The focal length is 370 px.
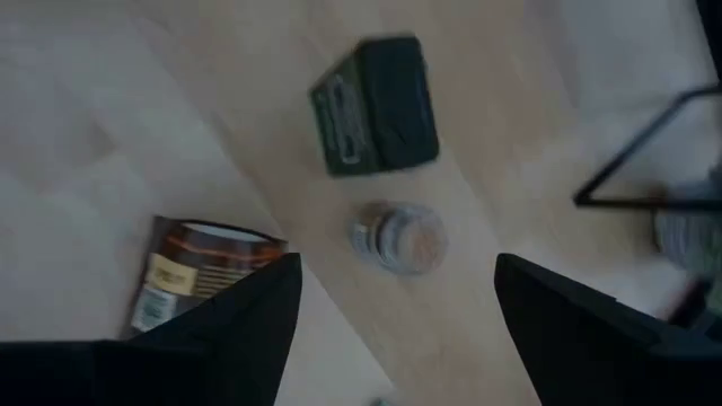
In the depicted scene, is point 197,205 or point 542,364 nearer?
point 542,364

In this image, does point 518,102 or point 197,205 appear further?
point 518,102

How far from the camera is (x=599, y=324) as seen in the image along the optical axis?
0.213 ft

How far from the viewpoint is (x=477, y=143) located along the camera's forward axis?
0.274 meters

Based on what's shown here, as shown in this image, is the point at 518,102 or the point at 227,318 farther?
the point at 518,102

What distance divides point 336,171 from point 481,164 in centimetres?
12.1

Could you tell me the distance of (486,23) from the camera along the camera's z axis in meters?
0.272

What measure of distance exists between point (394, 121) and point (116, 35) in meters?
0.149

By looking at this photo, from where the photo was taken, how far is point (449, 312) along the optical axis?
0.271 meters

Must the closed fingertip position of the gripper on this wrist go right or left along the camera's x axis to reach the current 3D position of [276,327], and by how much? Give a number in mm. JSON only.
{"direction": "left", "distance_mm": 30}

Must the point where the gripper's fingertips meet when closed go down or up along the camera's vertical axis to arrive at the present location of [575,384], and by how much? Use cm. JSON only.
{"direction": "down", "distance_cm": 1.7}

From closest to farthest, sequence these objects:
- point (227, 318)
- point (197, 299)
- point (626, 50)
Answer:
point (227, 318), point (197, 299), point (626, 50)

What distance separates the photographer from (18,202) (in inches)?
6.75

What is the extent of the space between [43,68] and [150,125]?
0.050 metres

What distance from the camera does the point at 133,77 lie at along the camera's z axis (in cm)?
18.7

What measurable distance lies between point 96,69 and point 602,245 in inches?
15.78

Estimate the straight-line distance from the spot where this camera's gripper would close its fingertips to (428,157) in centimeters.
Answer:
6.8

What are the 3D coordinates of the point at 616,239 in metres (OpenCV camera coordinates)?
(0.240, 0.033, 0.343)

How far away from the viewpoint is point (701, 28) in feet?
1.253

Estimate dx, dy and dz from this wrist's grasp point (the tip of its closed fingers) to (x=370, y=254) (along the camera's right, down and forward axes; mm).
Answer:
(-6, 11, 111)

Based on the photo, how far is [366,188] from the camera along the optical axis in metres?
0.240

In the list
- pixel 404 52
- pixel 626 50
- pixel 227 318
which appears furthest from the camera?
pixel 626 50

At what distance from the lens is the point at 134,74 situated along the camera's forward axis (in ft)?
0.614

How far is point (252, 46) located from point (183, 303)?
14.5 cm

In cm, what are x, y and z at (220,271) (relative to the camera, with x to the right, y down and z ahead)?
(-7.2, 3.4, 18.5)

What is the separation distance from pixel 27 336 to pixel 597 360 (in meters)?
0.234

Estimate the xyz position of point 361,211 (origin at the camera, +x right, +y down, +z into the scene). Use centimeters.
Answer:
(-0.1, 0.4, 24.0)
